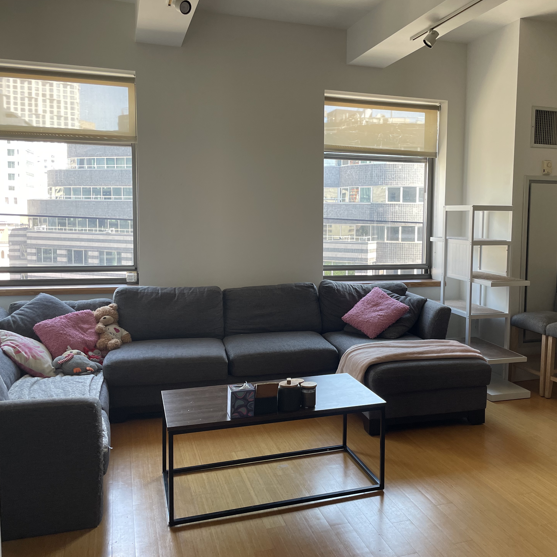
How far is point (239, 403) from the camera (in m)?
2.609
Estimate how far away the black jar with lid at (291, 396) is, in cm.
269.1
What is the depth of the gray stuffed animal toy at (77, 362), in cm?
353.9
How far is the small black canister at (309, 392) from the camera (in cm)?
273.4
